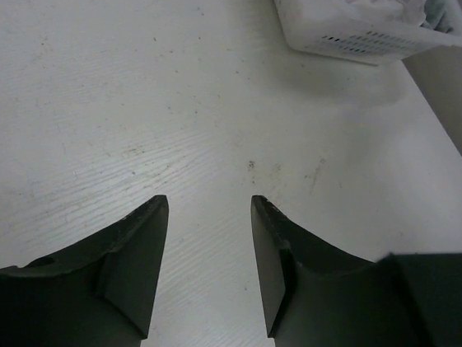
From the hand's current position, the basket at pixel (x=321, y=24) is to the right.
